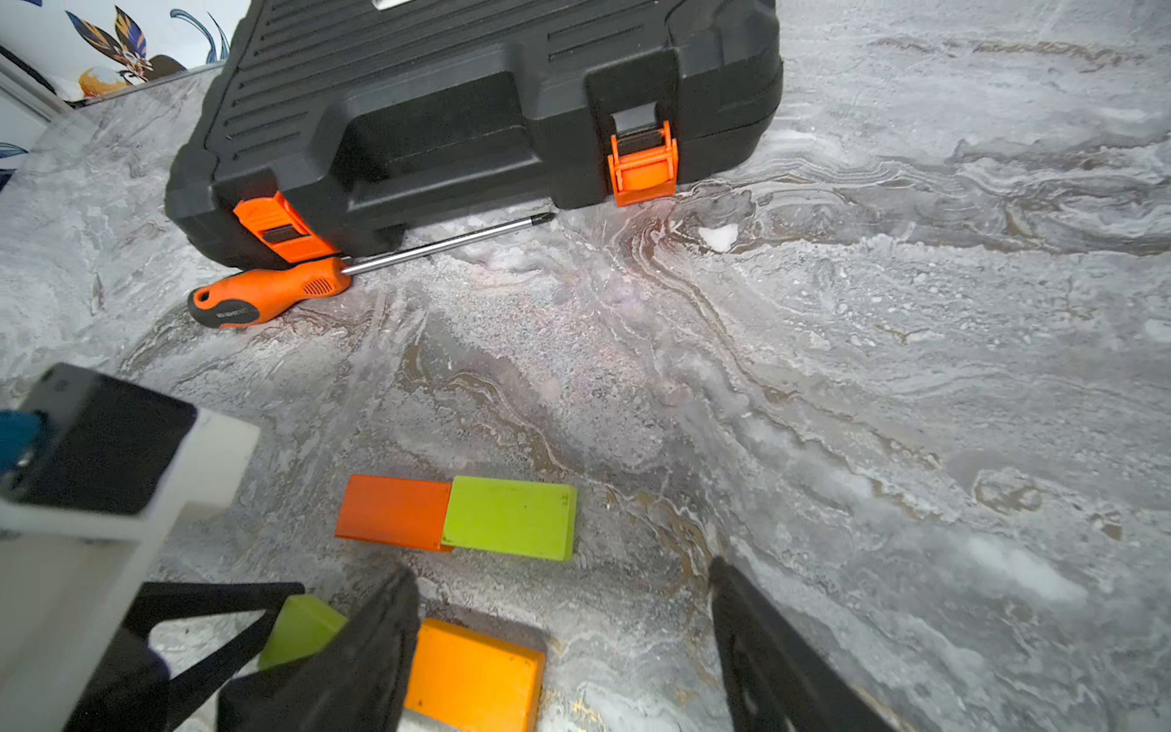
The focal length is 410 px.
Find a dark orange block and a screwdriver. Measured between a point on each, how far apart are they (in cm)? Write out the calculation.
Dark orange block: pixel (392, 509), depth ≈ 20.3 cm
Screwdriver: pixel (254, 296), depth ≈ 27.3 cm
Offset across the image ≈ 16.3 cm
Depth offset = 27.3 − 20.3 = 7.0 cm
Total distance = √(offset across the image² + depth offset²) = √(16.3² + 7.0²) = 17.7 cm
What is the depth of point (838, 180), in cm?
23.5
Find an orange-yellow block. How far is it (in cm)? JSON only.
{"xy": [473, 687], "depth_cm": 16.6}
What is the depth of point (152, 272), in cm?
35.5
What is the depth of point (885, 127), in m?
0.242
